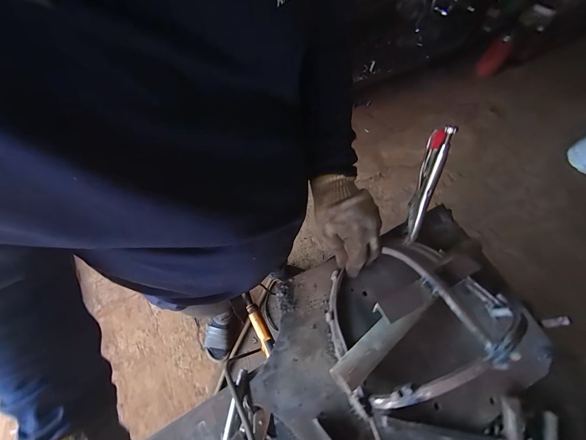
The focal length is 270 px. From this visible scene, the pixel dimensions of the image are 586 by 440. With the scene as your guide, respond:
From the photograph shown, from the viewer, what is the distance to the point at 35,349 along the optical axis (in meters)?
0.26

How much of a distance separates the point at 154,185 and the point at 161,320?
1.16 metres

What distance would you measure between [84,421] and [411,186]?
1.62 meters

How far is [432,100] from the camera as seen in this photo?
180.3 centimetres

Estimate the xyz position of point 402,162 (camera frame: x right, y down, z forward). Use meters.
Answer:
(0.727, -0.380, 1.753)

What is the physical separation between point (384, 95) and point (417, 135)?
40.1cm

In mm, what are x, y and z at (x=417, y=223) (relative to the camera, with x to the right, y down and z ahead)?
(179, 4, 383)

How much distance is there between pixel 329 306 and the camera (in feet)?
1.26

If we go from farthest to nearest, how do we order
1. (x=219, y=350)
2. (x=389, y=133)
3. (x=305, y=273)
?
(x=389, y=133), (x=219, y=350), (x=305, y=273)

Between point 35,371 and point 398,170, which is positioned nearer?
point 35,371

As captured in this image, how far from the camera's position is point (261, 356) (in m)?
1.06

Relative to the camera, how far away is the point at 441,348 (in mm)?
380

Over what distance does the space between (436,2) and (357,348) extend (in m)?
1.62

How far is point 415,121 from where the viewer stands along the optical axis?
181.3 centimetres

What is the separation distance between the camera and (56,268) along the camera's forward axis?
28.7 cm

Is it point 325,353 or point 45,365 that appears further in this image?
point 325,353

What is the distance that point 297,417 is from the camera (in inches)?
12.83

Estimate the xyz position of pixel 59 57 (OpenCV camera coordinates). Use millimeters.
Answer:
(-113, -79, 128)

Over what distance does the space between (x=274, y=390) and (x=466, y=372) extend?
0.22m

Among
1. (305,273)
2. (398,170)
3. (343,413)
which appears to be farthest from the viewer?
(398,170)

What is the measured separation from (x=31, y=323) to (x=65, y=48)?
26.6 cm

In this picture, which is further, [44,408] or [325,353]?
[325,353]

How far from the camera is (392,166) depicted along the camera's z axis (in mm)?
1738
